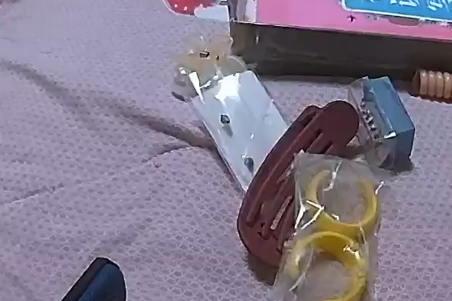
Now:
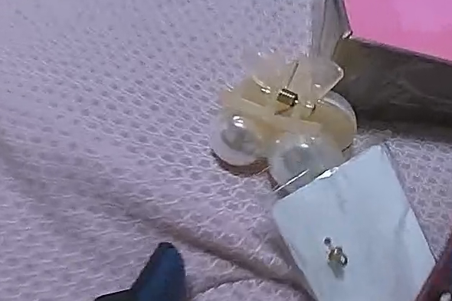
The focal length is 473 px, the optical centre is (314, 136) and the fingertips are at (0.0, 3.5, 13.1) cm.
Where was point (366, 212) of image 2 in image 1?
[244, 103]
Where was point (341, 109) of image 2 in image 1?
[237, 61]
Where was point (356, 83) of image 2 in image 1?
[245, 49]
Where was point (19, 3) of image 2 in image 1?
[63, 36]
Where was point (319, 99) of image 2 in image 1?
[222, 55]
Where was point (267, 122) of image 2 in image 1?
[196, 68]
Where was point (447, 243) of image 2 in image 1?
[296, 121]
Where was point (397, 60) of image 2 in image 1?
[262, 30]
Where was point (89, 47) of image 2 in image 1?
[107, 52]
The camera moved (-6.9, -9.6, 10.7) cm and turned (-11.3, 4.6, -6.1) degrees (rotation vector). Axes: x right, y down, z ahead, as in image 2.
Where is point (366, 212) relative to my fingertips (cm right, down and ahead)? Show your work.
Same point in image 1: (244, 103)
Lens distortion: small
Corrected for the turn = (244, 103) rotated by (11.3, -4.6, 6.1) degrees = (211, -4)
Parallax in y = -4 - 212 = -216 px
Pixels from centre = -4 - 136 = -140 px
Depth = (focal length · move down - pixels from centre · move ahead) / parallax = (473 · (-9.6) - (-140) · 10.7) / (-216) = (-4540.8 - (-1498)) / (-216) = -3042.8 / (-216) = 14.1 cm
Right of the camera = (x - centre x) · depth / focal length = (366 - 314) · 14.1 / 473 = 1.6 cm
Down from the camera = (y - centre y) · depth / focal length = (212 - 136) · 14.1 / 473 = 2.3 cm
Offset = (right, down, depth) - fingertips = (1.6, 2.3, 14.1) - (0.0, 3.5, 13.1) = (1.6, -1.2, 1.0) cm
Between the fingers? maybe
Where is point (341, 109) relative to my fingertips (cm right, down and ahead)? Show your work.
Same point in image 1: (237, 61)
Lens distortion: small
Corrected for the turn = (237, 61) rotated by (11.3, -4.6, 6.1) degrees = (206, -52)
Parallax in y = -52 - 109 = -161 px
Pixels from centre = -52 - 136 = -188 px
Depth = (focal length · move down - pixels from centre · move ahead) / parallax = (473 · (-9.6) - (-188) · 10.7) / (-161) = (-4540.8 - (-2011.6)) / (-161) = -2529.2 / (-161) = 15.7 cm
Right of the camera = (x - centre x) · depth / focal length = (341 - 314) · 15.7 / 473 = 0.9 cm
Down from the camera = (y - centre y) · depth / focal length = (109 - 136) · 15.7 / 473 = -0.9 cm
Offset = (right, down, depth) - fingertips = (0.9, -0.9, 15.7) - (0.0, 3.5, 13.1) = (0.9, -4.4, 2.6) cm
Between the fingers? no
